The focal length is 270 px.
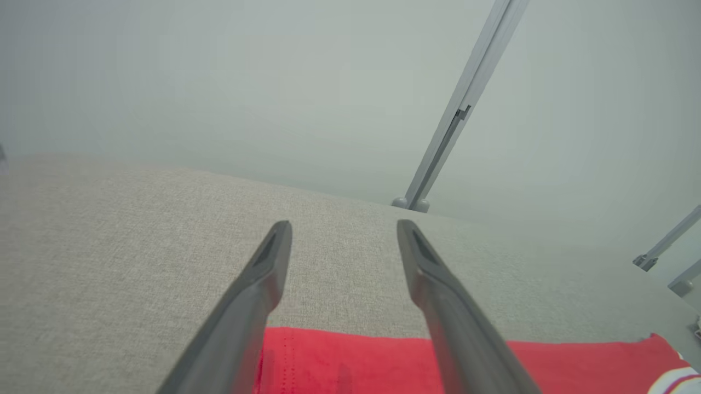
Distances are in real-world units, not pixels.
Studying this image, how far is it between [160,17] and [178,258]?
0.495 meters

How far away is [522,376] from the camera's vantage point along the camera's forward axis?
0.052m

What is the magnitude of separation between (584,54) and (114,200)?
889 mm

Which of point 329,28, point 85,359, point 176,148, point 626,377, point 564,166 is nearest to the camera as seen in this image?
point 85,359

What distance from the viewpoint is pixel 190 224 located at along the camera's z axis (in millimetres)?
249

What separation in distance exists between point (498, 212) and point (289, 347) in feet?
2.612

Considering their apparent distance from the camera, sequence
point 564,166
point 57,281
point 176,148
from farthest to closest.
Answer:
point 564,166
point 176,148
point 57,281

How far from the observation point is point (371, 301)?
0.228m

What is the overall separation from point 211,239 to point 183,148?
1.487 feet

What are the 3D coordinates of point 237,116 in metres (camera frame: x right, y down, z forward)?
(-0.243, -0.198, 0.562)

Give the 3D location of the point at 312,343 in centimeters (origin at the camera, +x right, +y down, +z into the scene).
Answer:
(-2.5, 8.8, 17.3)

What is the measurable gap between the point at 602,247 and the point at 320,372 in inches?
46.76

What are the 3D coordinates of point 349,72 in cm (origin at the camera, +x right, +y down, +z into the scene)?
(-0.4, -28.3, 54.3)

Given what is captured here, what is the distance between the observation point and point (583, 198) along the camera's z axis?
79.1 centimetres

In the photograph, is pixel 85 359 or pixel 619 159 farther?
pixel 619 159

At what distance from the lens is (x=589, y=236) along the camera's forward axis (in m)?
0.883

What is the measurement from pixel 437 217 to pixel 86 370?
40.4 centimetres

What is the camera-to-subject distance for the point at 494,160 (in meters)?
0.700

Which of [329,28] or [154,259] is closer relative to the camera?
[154,259]

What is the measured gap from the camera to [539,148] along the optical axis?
0.689 meters

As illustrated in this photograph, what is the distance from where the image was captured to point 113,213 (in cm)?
23.6

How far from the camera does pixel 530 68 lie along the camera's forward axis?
581mm

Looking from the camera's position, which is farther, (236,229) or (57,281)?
(236,229)
